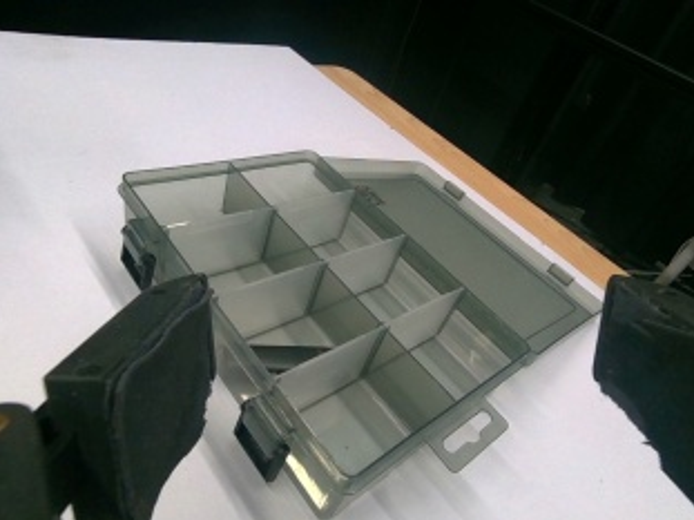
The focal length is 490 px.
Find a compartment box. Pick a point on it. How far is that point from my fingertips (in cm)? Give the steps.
Where the fingertips would meet: pixel (401, 295), depth ~ 11.2 cm
Compartment box: pixel (391, 304), depth ~ 30.5 cm
Ahead = object depth - fingertip depth = 30.5 - 11.2 = 19.3 cm
Right of the fingertips ~ 0.9 cm
Down from the fingertips ~ 1.7 cm
Straight-line distance = sqrt(ahead**2 + right**2 + down**2) = sqrt(19.3**2 + 0.9**2 + 1.7**2) = 19.4 cm
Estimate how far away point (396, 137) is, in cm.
50.5
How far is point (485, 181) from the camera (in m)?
0.533
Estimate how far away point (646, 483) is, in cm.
26.1
